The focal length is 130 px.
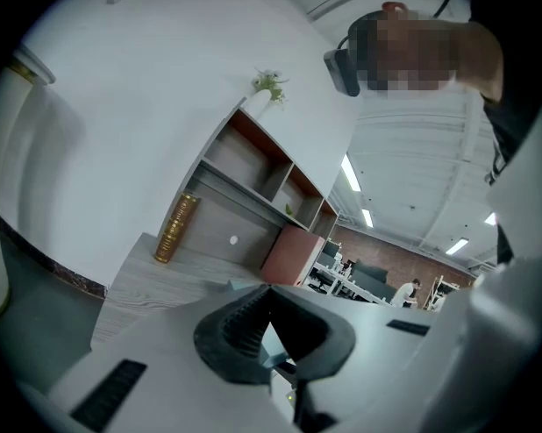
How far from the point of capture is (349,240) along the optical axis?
485.9cm

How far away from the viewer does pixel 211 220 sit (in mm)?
532

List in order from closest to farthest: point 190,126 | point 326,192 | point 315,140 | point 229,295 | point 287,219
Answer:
point 229,295
point 190,126
point 287,219
point 315,140
point 326,192

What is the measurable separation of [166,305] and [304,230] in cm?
66.2

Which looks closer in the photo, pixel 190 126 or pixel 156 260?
pixel 156 260

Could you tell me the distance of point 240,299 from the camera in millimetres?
82

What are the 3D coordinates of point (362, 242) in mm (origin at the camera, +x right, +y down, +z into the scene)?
(3517, 980, 4483)

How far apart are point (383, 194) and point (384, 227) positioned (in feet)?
6.514

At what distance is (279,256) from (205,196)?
1.530ft

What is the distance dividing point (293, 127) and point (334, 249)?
2.546 meters

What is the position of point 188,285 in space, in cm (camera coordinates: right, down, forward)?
(-22.4, 19.0, 30.3)

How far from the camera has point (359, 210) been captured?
3875 millimetres

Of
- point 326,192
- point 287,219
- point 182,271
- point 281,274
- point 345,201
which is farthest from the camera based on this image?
point 345,201

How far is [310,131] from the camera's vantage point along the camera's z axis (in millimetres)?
735

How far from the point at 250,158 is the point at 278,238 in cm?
45.2

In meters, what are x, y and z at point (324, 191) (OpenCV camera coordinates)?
(0.408, -0.190, 0.958)

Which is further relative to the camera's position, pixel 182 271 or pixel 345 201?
pixel 345 201

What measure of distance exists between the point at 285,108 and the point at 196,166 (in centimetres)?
59.5

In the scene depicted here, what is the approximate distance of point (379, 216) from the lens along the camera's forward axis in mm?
3477

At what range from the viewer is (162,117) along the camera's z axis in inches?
12.91

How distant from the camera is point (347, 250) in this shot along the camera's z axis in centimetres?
474.8

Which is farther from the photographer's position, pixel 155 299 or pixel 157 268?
pixel 157 268

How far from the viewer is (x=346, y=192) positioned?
3415mm
